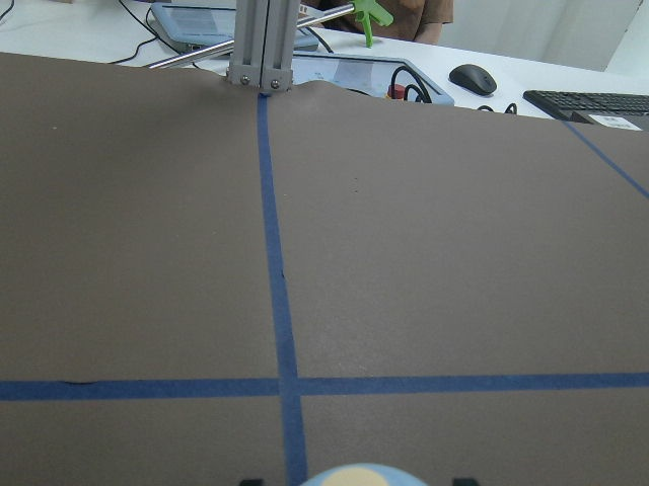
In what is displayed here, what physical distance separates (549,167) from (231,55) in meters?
0.345

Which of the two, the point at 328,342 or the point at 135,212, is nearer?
the point at 328,342

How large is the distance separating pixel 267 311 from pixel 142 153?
0.188 meters

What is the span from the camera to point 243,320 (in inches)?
10.14

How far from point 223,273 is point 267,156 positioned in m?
0.151

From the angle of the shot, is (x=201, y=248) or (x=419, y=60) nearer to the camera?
(x=201, y=248)

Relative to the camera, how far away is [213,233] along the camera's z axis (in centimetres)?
31.0

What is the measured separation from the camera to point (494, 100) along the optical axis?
920 millimetres

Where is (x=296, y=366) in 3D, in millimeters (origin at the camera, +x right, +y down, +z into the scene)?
(-14, 62, 240)

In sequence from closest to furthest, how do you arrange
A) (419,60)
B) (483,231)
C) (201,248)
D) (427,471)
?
(427,471), (201,248), (483,231), (419,60)

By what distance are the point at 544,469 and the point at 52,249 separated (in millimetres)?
286

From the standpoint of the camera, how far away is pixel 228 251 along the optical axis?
30.0 centimetres

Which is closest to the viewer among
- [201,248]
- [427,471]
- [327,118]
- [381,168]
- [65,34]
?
[427,471]

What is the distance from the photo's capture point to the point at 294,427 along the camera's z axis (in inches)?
8.39

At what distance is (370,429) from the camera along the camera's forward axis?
21.9 centimetres

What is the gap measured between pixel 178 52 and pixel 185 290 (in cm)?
68.9

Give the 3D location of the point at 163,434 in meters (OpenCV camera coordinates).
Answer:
(-0.069, 0.081, 0.201)

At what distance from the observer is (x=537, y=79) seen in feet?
3.557

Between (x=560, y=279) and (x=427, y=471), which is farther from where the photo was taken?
(x=560, y=279)

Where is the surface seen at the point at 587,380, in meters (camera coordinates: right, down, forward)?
(0.150, 0.077, 0.268)

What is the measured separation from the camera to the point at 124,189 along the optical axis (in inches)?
13.03

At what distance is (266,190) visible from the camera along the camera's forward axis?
1.183 feet

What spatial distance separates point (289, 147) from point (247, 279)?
176 mm
